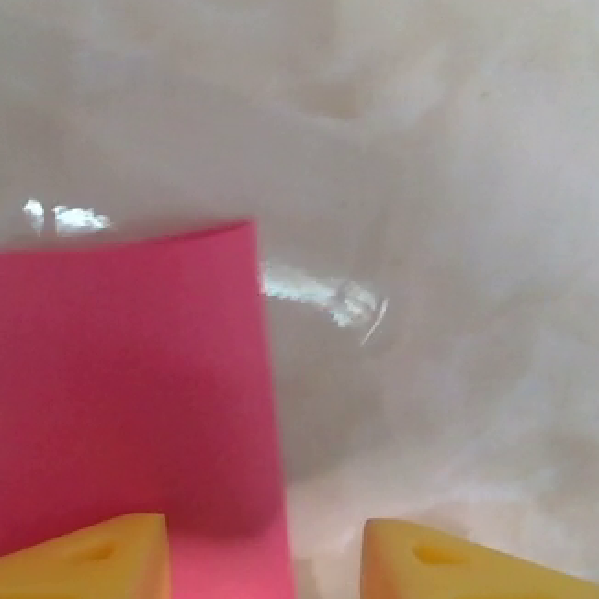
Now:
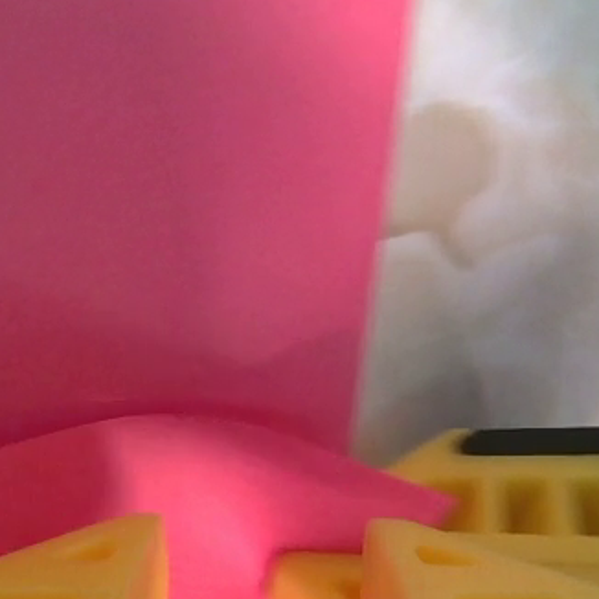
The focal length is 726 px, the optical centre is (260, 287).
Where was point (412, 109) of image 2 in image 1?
[342, 544]
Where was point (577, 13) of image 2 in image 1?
[561, 356]
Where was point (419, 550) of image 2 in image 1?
on the gripper
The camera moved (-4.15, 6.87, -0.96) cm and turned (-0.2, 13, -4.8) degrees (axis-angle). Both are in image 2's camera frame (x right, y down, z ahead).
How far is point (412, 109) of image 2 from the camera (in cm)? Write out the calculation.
In image 1: (342, 544)
Lens distortion: small
With the camera's turn undone = (342, 544) rotated by (0.2, -13, 4.8) degrees = (155, 541)
Shift in y = 541 − 109 = 432 px
Pixels from centre = 541 − 287 = 254 px
Depth = (focal length × move down − pixels from centre × move ahead) / shift = (726 × 6.87 − 254 × (-0.96)) / 432 = (4987.62 − (-243.84)) / 432 = 5231.46 / 432 = 12.1 cm
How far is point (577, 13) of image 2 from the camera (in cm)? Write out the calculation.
In image 1: (561, 356)
Lens distortion: small
With the camera's turn undone = (561, 356) rotated by (0.2, -13, 4.8) degrees = (376, 366)
Shift in y = 366 − 13 = 353 px
Pixels from centre = 366 − 287 = 79 px
Depth = (focal length × move down − pixels from centre × move ahead) / shift = (726 × 6.87 − 79 × (-0.96)) / 353 = (4987.62 − (-75.84)) / 353 = 5063.46 / 353 = 14.3 cm
